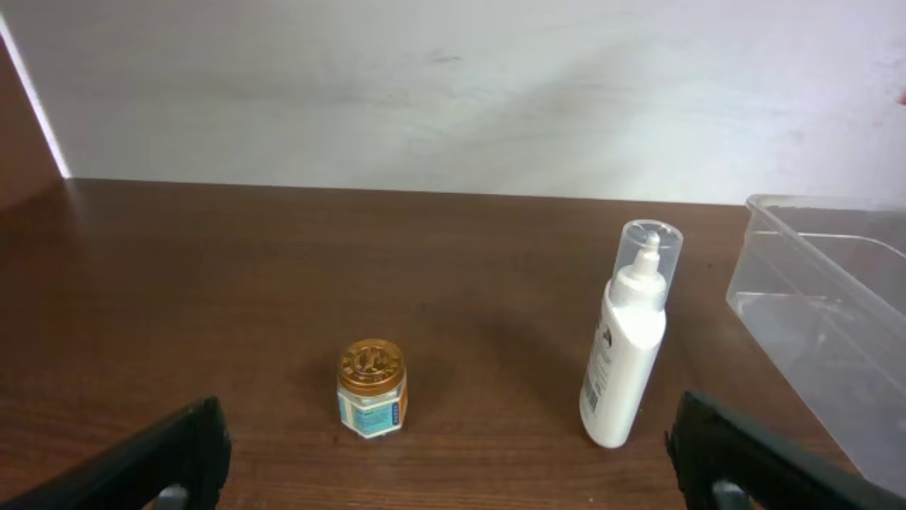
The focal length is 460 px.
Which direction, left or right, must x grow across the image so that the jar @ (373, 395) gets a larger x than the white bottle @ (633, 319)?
Left
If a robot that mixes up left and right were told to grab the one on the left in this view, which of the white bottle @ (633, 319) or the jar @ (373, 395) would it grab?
The white bottle
